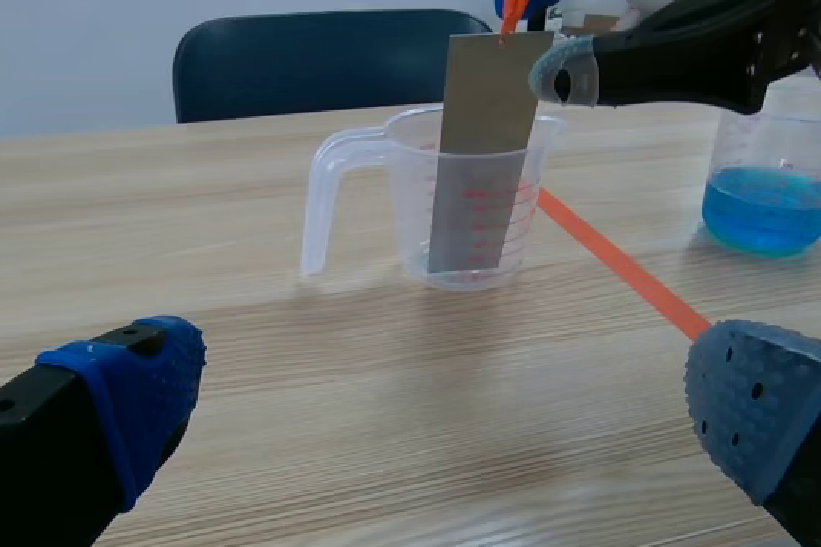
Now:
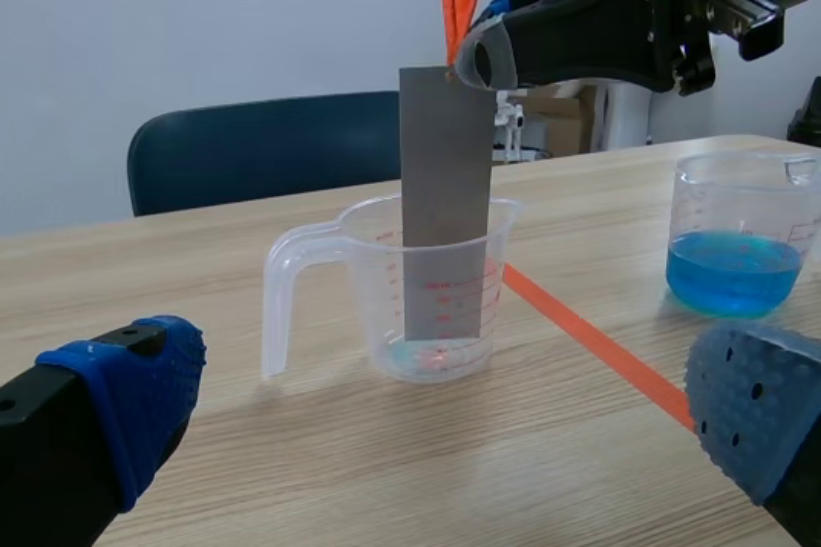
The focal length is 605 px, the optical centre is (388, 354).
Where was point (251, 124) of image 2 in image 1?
[298, 36]
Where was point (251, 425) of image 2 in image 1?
[290, 317]
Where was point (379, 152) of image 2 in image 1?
[427, 74]
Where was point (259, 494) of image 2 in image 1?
[295, 375]
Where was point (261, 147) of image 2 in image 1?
[306, 61]
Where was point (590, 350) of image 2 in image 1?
[617, 273]
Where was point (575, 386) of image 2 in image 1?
[598, 305]
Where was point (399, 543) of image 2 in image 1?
[420, 424]
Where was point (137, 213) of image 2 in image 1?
[181, 120]
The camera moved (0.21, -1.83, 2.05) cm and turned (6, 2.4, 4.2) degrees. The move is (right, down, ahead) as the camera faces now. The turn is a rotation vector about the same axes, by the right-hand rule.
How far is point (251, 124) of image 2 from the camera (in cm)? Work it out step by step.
Same point in image 1: (298, 36)
Lens distortion: small
With the camera's turn undone = (298, 36) rotated by (-6, -2.4, -4.2) degrees = (257, 119)
Parallax in x = 257 - 251 = 6 px, too small to triangulate
Depth by eye ~ 79.9 cm
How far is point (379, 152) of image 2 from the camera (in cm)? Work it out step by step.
Same point in image 1: (427, 74)
Lens distortion: small
With the camera's turn undone = (427, 74) rotated by (-6, -2.4, -4.2) degrees = (383, 147)
Parallax in y = 147 - 152 = -5 px, too small to triangulate
Depth by eye ~ 83.6 cm
